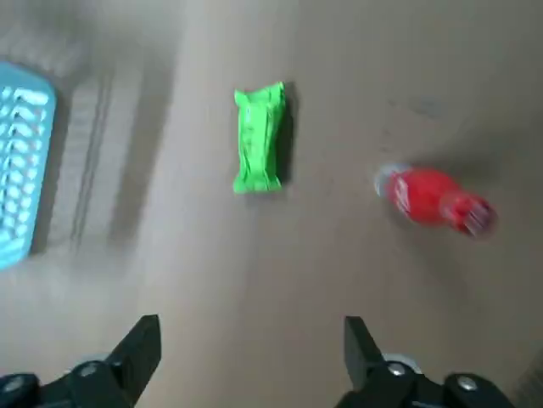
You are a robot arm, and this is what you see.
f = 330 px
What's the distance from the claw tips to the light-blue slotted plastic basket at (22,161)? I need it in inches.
Close to 15.1 in.
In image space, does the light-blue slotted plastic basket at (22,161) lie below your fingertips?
No.
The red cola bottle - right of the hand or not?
yes
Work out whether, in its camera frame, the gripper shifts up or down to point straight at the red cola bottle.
Up in the wrist-cam view.
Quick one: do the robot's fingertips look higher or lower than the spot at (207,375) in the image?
In the image, the robot's fingertips appear higher than the spot at (207,375).
